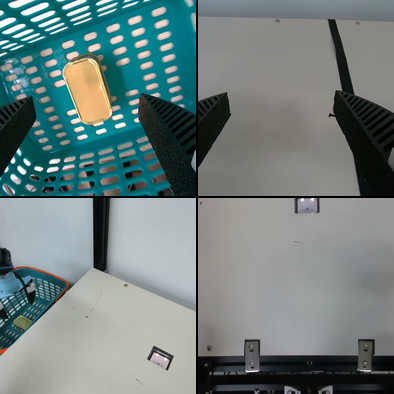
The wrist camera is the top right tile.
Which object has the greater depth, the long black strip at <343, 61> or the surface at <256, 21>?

The surface at <256, 21> is the farther one.

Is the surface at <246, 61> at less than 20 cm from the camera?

no

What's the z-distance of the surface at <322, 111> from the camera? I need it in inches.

I'd say 12.5 in.

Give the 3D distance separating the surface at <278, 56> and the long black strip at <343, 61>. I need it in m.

That's roughly 0.164 m.

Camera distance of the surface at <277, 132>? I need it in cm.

Its depth is about 28.6 cm.

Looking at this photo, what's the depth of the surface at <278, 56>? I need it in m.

Around 0.413 m.

